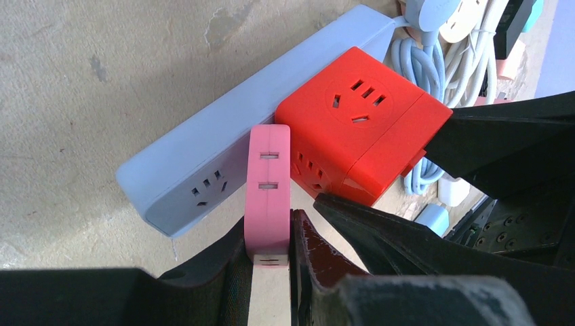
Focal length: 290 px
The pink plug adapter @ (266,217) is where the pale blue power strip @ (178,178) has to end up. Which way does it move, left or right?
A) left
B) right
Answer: B)
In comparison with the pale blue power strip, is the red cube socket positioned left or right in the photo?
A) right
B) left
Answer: A)
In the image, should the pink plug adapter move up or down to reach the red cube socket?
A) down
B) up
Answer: B)
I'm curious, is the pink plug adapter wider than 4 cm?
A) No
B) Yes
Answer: A)
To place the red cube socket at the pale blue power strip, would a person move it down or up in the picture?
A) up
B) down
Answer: B)
